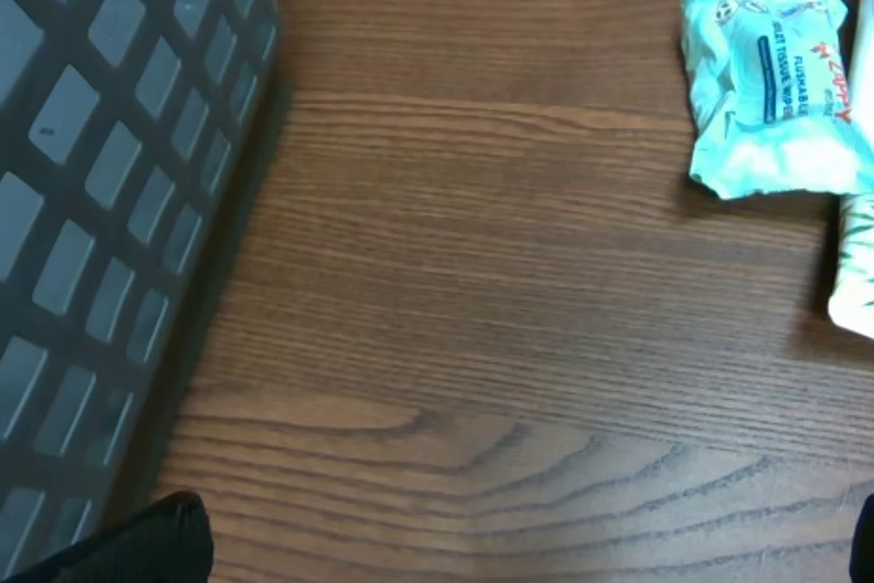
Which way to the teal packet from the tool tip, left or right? right
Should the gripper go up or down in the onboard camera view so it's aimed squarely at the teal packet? up
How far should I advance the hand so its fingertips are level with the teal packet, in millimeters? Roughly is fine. 184 mm
